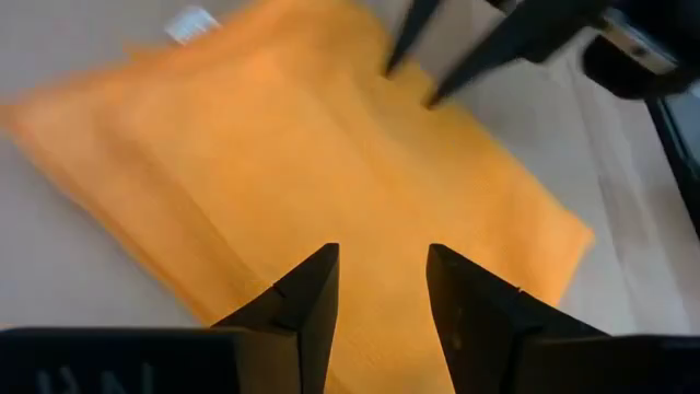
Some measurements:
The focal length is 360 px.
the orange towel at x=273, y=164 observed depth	149 millimetres.
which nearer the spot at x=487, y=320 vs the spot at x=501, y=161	The spot at x=487, y=320.
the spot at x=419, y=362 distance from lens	140 millimetres.
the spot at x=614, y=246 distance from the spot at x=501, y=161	90 millimetres.
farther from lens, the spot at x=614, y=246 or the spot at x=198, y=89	The spot at x=614, y=246.
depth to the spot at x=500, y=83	246 millimetres.
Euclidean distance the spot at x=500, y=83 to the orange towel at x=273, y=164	180 millimetres.
